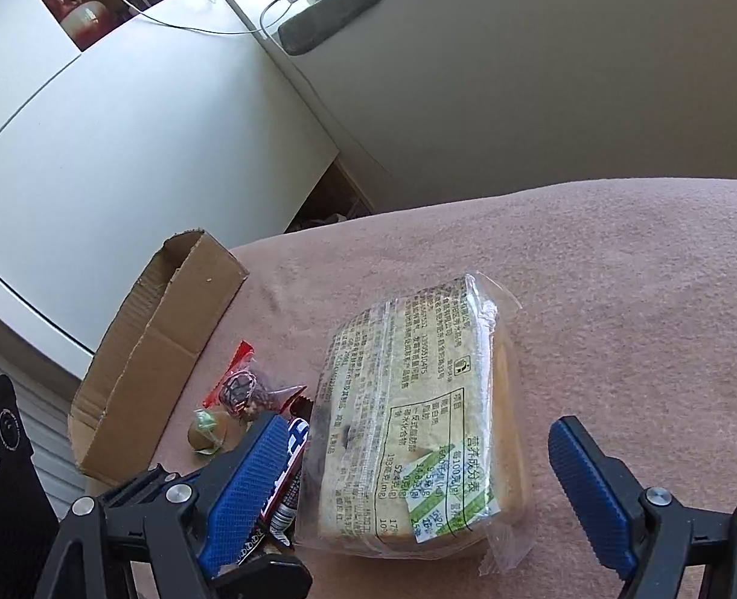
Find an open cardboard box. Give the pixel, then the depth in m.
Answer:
(153, 359), 0.280 m

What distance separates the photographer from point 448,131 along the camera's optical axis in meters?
0.62

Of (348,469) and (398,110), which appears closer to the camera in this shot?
(348,469)

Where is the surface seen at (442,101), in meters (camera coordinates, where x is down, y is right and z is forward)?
(-0.345, 0.118, 0.573)

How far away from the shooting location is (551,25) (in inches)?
15.02

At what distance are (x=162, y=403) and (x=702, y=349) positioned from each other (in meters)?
0.38

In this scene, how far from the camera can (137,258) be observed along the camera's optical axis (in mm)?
475

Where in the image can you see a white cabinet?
(81, 148)

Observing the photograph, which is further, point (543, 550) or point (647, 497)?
point (543, 550)

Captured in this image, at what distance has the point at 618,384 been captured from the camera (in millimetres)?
120

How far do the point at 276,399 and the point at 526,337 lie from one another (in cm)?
13.7

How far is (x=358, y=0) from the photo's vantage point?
1.548 feet

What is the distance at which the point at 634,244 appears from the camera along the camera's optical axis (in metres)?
0.15

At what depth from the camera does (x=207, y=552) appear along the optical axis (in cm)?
5.9

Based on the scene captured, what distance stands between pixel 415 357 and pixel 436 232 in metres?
0.12

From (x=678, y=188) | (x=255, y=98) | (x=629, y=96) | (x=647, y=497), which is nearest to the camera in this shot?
(x=647, y=497)

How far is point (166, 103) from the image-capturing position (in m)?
0.48

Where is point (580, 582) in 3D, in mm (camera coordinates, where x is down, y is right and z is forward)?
(97, 69, 84)

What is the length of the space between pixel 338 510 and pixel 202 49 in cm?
72.3
